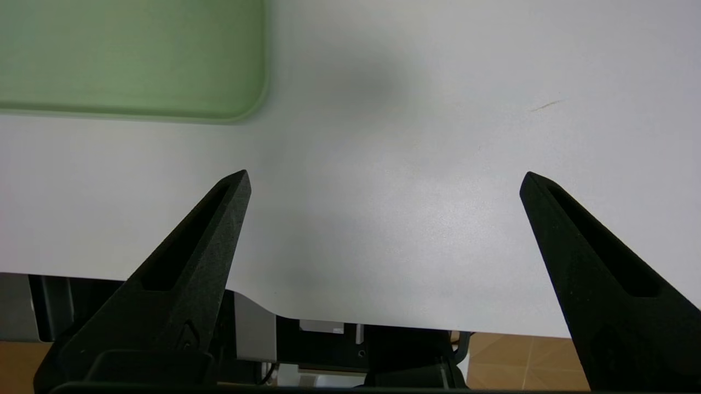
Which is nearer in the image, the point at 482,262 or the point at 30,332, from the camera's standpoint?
the point at 482,262

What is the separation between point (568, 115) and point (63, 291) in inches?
23.24

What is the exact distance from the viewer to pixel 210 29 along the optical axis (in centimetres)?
25.2

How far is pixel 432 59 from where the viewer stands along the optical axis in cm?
24.9

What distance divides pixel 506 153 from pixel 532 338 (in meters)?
1.100

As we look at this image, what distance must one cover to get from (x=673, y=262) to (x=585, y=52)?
179mm

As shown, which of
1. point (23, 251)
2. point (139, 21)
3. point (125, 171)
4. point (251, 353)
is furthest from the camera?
point (251, 353)

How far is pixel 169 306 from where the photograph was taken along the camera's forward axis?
0.225ft

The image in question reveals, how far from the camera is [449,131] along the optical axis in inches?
10.25

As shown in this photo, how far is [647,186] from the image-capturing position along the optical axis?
261 mm

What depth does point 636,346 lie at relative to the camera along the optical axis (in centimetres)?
6.7

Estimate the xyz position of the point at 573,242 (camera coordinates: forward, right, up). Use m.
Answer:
(0.088, 0.055, -0.011)

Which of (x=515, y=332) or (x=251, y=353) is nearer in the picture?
(x=515, y=332)

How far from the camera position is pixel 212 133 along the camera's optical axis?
0.271m

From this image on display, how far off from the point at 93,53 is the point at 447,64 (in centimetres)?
25.9

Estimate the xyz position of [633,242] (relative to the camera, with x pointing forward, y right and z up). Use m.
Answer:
(0.272, 0.217, -0.034)

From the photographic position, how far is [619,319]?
0.233 feet

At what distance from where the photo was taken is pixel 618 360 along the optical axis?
72 mm

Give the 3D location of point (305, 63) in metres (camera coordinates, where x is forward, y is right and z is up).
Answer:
(0.255, -0.035, 0.097)

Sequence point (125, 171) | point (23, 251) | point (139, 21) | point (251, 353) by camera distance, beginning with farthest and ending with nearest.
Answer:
1. point (251, 353)
2. point (23, 251)
3. point (125, 171)
4. point (139, 21)

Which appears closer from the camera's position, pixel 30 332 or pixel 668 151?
pixel 668 151

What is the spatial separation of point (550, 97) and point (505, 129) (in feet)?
0.121

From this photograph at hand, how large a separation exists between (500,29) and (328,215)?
7.14 inches
